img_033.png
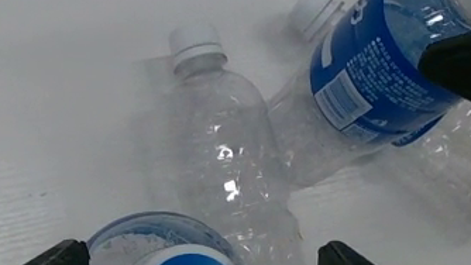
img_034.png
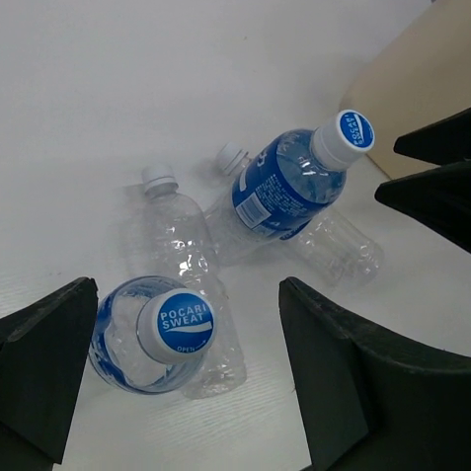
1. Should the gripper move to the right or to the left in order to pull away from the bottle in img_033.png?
left
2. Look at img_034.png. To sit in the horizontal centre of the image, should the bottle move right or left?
right
